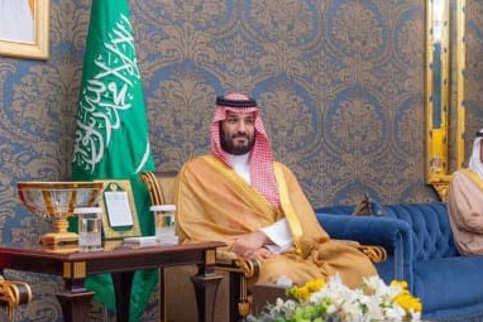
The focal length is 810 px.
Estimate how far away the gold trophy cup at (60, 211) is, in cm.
352.5
